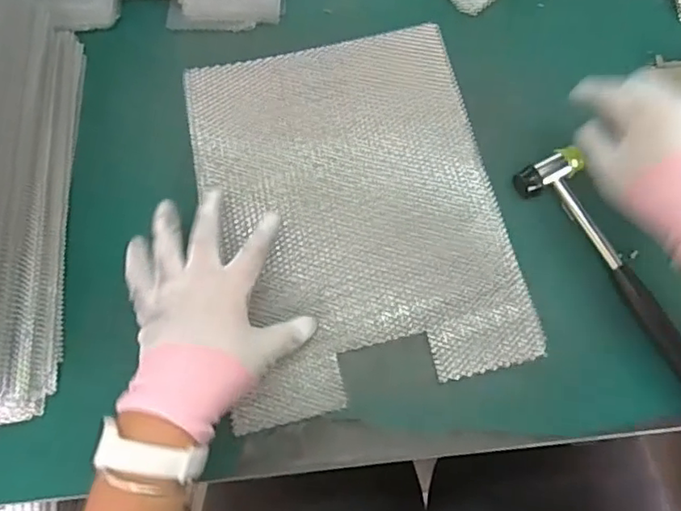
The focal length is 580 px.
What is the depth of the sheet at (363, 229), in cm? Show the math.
Edges: (254, 59), (341, 409)
True size ≈ 31.7 cm
Size in the image = √((341 − 254)² + (409 − 59)²) = 361 px
Depth = focal length × true size ÷ size in the image = 580 × 31.7 ÷ 361 = 50.9 cm
